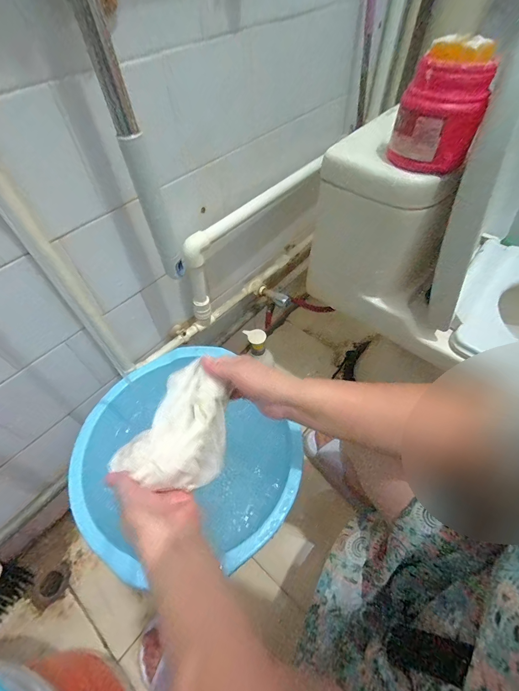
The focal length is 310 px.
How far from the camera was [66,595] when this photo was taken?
2.210 feet

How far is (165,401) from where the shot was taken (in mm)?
384

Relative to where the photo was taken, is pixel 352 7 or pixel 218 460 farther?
pixel 352 7

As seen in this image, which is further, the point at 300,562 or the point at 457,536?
the point at 300,562

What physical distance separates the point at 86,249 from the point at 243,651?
0.502 metres

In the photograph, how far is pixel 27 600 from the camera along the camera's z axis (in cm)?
67.3

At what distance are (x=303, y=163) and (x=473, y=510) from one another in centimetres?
98.5

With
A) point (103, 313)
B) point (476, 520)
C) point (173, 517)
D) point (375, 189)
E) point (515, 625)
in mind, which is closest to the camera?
point (515, 625)

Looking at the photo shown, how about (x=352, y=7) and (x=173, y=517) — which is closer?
(x=173, y=517)

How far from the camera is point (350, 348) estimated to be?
3.419 ft

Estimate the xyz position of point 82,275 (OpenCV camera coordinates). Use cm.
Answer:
(-26.9, -10.6, 47.7)

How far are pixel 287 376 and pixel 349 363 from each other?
76.3 centimetres

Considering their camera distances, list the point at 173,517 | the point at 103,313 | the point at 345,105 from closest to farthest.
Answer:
1. the point at 173,517
2. the point at 103,313
3. the point at 345,105

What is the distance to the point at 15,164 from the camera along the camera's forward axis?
34.9 centimetres

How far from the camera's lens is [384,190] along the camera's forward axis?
44.4 centimetres

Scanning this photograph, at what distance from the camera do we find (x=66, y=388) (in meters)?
0.564

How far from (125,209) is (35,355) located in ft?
0.869

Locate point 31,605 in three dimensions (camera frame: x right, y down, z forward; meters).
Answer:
(-0.484, 0.552, 0.667)

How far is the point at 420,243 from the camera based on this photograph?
50.2 centimetres

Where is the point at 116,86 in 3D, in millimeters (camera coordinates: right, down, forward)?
(-147, -266, 324)

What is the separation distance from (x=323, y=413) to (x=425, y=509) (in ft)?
0.569

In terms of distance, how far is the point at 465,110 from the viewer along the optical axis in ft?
1.250

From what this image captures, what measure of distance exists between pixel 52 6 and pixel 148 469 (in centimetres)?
47.7
